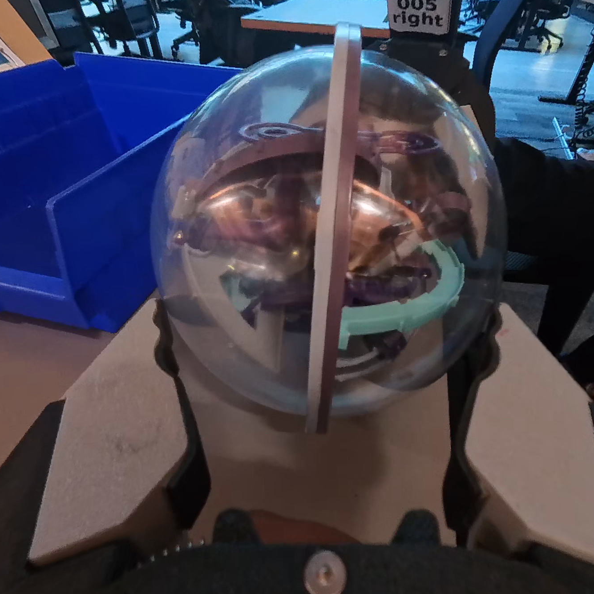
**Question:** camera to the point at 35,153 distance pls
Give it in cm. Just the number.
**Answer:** 39.7

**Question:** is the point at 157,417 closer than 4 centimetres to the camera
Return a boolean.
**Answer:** False

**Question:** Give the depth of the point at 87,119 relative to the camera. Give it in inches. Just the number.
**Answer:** 17.6

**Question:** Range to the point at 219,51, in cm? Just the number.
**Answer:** 206.8

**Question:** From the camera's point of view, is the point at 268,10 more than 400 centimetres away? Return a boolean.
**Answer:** False

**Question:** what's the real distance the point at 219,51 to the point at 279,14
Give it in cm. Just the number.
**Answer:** 49.1

